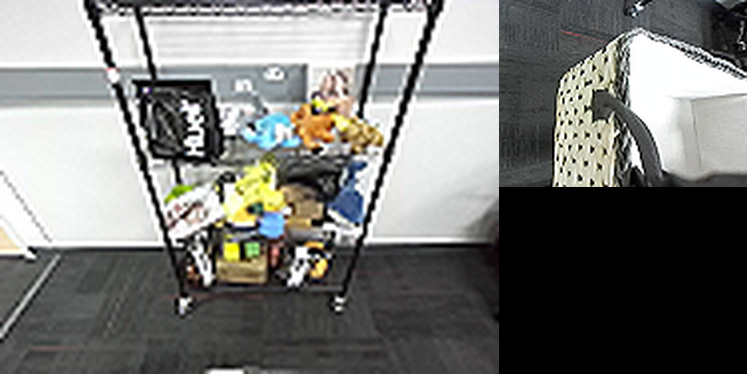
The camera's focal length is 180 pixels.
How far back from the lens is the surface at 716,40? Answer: 191.9 cm
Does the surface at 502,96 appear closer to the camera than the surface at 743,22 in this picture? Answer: yes
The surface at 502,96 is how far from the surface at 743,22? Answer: 241.6 cm
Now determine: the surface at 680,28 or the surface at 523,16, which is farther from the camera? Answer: the surface at 680,28
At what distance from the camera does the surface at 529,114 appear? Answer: 67.5 cm
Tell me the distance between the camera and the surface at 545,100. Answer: 72.4 cm
